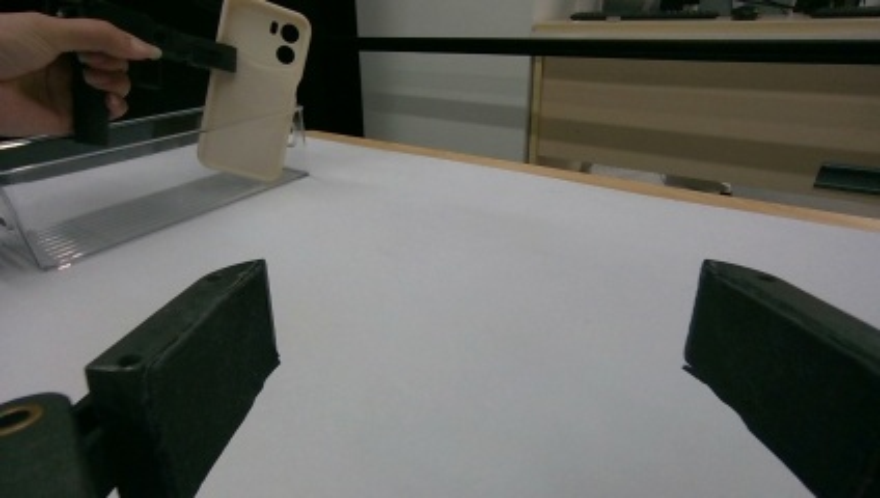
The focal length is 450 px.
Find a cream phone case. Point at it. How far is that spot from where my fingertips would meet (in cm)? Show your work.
Where the fingertips would meet: pixel (474, 275), depth ≈ 11.2 cm
Cream phone case: pixel (252, 94), depth ≈ 43.6 cm
Forward = object depth - fingertip depth = 43.6 - 11.2 = 32.4 cm
Right of the fingertips ≈ -19.0 cm
Down from the fingertips ≈ -15.6 cm
Straight-line distance = sqrt(forward^2 + right^2 + down^2) = sqrt(32.4^2 + (-19.0)^2 + (-15.6)^2) = 40.7 cm
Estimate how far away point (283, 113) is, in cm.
44.3
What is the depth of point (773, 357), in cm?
7.4
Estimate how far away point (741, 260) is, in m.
0.311
